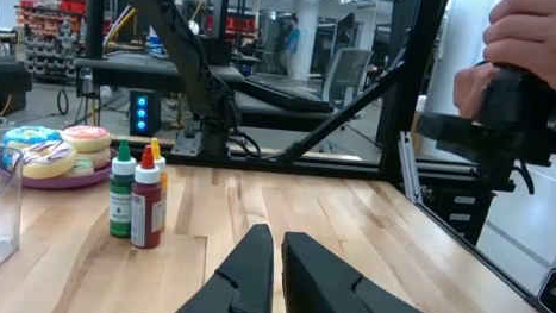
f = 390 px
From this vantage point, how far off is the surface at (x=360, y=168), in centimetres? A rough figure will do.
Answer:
84 cm
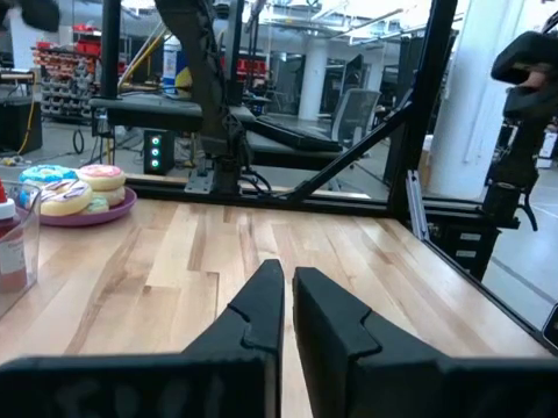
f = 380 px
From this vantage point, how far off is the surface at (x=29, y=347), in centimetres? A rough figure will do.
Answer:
32 cm
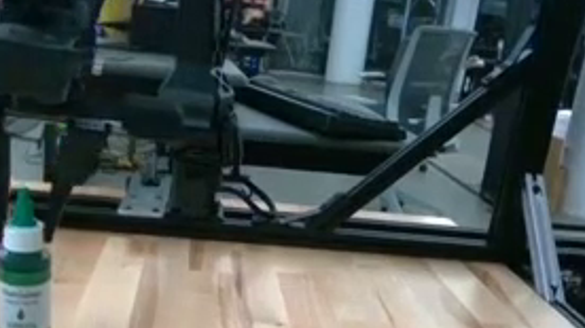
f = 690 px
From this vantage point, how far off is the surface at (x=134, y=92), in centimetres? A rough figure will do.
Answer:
49 cm
